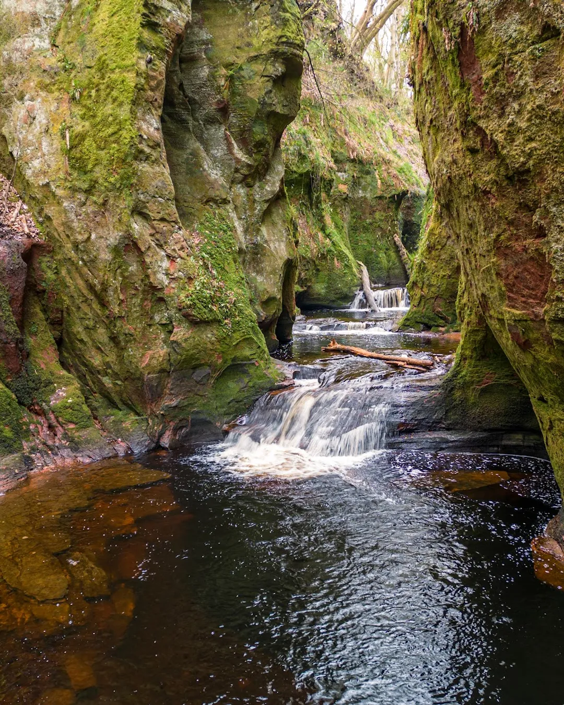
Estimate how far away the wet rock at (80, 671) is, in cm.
309.2
